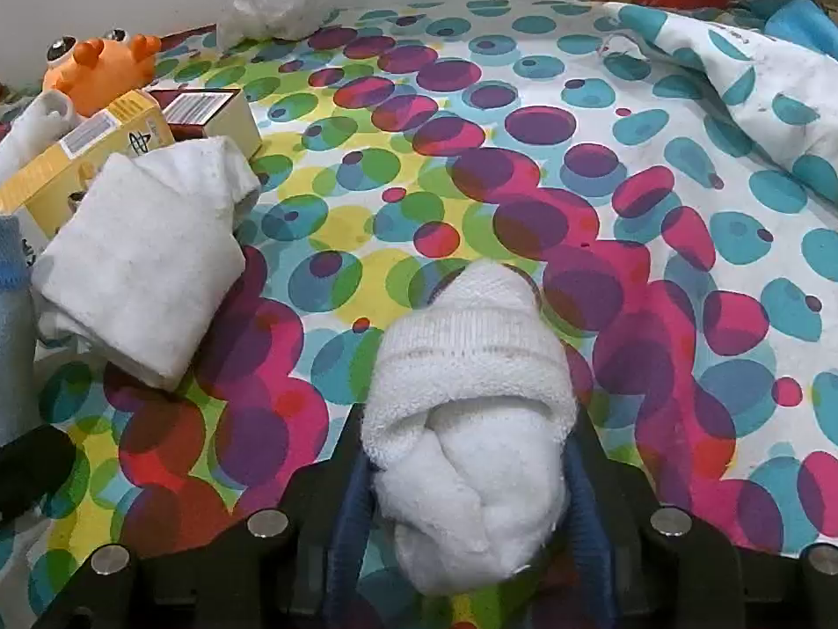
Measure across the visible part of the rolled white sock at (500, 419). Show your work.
True size ≈ 4.1 cm
Edges: (365, 452), (576, 401)
Size in the image = sqrt((576 - 365)^2 + (452 - 401)^2) = 217 px
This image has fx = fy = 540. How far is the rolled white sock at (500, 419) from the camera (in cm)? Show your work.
Depth = focal length * true size / size in the image = 540 * 4.1 / 217 = 10.2 cm
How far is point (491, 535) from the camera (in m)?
0.086
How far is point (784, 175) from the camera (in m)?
0.176
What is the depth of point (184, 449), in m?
0.128
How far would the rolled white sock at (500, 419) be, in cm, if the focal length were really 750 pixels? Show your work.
Depth = focal length * true size / size in the image = 750 * 4.1 / 217 = 14.2 cm
